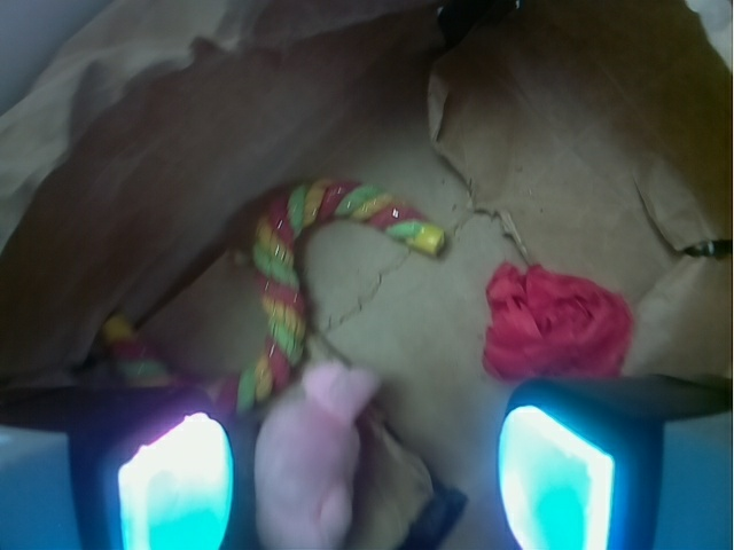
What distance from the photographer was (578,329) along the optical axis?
0.14m

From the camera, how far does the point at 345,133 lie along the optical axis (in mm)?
181

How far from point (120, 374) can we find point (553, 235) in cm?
20.5

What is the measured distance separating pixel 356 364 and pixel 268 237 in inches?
2.76

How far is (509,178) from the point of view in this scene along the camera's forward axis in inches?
6.99

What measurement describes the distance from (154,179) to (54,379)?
0.297ft

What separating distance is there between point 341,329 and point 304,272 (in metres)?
0.03

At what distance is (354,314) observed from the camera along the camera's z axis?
0.18 m

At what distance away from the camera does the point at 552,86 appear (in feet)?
0.56

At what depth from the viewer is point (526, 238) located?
17.4 centimetres

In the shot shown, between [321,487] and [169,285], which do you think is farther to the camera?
[169,285]

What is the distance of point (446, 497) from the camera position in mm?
160

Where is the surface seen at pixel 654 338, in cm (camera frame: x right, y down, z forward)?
(13.1, 2.5, 15.3)

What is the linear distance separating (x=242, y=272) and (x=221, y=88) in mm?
77

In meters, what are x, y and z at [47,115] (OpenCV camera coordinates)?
(-0.066, -0.036, 0.077)

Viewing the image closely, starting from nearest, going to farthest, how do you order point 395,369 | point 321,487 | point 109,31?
1. point 109,31
2. point 321,487
3. point 395,369

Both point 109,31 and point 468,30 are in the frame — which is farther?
point 468,30

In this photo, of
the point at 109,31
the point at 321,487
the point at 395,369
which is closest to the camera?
the point at 109,31

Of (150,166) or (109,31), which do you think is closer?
(109,31)

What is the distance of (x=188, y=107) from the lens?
131 mm

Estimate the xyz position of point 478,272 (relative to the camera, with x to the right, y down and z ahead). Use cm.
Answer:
(6.1, -0.3, 17.5)

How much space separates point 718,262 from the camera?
14.1cm

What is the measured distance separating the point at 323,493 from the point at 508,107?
0.605ft
